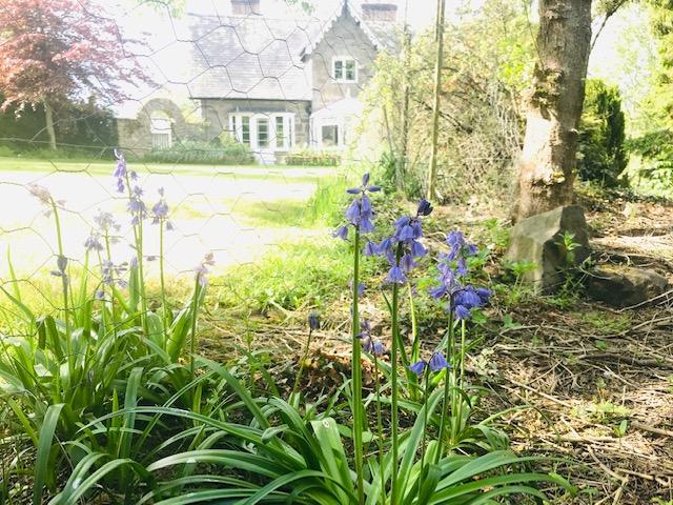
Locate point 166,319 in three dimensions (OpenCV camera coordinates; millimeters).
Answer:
(-578, 227, 1818)

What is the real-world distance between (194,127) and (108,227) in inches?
30.3

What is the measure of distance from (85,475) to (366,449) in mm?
785

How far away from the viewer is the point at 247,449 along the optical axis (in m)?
1.43

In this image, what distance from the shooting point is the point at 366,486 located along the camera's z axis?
1.26m

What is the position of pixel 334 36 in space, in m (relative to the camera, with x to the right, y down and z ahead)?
(-0.01, -1.31, 3.25)

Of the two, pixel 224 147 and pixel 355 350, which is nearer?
pixel 355 350

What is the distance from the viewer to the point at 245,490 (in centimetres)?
120

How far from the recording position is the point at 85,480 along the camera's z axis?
1.20 m

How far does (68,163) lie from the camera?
6.38 feet

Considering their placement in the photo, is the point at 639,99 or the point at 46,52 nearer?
the point at 46,52

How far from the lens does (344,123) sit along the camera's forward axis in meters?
4.39

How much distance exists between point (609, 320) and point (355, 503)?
2.07 meters

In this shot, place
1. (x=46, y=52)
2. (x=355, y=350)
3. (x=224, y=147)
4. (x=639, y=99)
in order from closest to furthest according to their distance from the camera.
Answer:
1. (x=355, y=350)
2. (x=46, y=52)
3. (x=224, y=147)
4. (x=639, y=99)

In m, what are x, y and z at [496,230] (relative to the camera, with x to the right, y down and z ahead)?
(1.08, -0.15, 3.61)

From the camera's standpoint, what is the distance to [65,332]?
166 centimetres

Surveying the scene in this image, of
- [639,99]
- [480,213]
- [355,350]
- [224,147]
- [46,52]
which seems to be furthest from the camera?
[639,99]

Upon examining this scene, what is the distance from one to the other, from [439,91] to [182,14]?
294 cm

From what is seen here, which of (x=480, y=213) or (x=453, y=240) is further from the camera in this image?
(x=480, y=213)

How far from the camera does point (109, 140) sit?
2.08 metres

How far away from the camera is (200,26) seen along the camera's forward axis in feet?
7.83

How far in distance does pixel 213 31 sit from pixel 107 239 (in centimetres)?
119

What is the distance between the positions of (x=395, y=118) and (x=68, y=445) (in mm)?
4440
